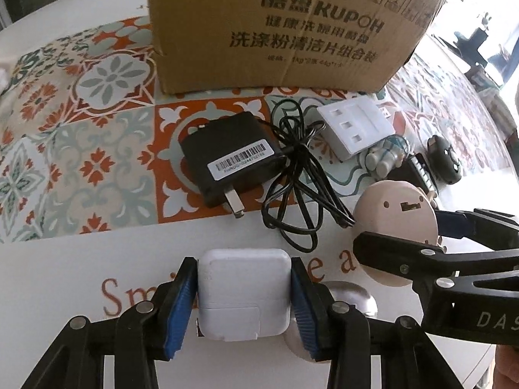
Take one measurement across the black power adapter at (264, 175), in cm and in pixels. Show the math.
Physical size ≈ 8.6 cm
Opposite edges: (245, 111), (284, 239)
Size in pixels = √((284 − 245)² + (239 − 111)²) = 134 px
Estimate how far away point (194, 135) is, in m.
0.14
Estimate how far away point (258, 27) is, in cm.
12.4
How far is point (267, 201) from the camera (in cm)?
14.0
